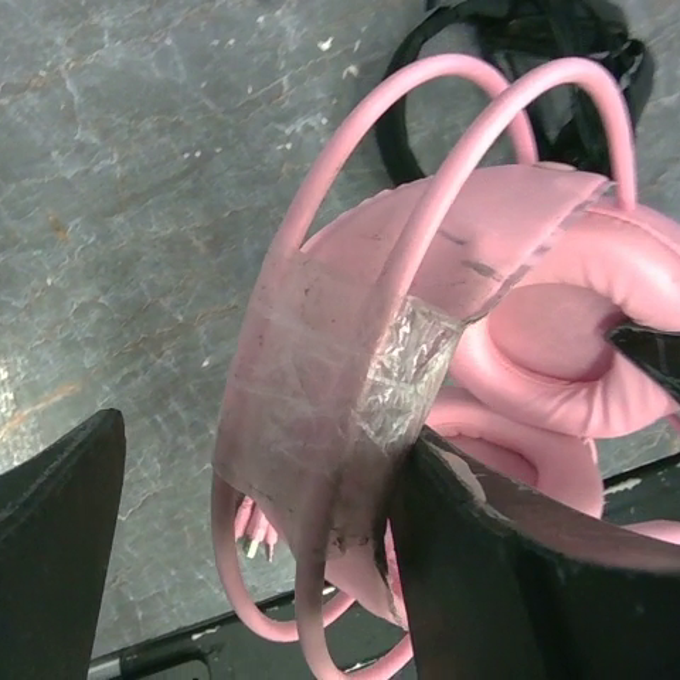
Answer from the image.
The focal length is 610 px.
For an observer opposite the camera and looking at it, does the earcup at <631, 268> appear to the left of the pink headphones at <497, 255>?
yes
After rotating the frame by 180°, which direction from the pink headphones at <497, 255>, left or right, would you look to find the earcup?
left
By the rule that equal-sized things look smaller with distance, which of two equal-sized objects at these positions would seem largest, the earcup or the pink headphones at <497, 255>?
the pink headphones
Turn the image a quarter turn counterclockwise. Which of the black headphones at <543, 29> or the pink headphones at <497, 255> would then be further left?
the black headphones
